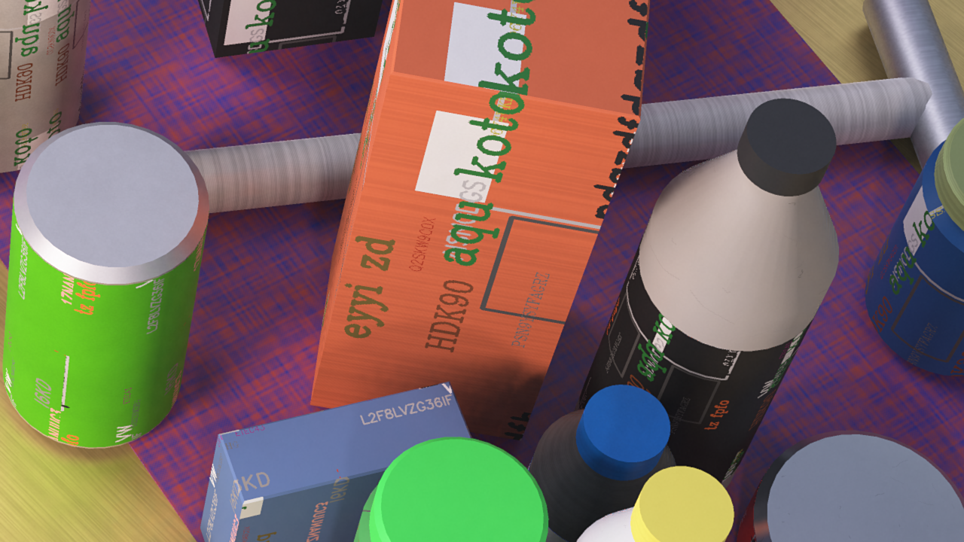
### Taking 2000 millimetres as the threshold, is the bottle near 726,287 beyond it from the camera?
no

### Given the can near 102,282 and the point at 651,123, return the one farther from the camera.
point at 651,123

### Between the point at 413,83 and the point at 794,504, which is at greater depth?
point at 794,504

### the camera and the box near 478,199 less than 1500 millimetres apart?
yes

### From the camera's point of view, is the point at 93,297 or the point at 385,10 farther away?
point at 385,10

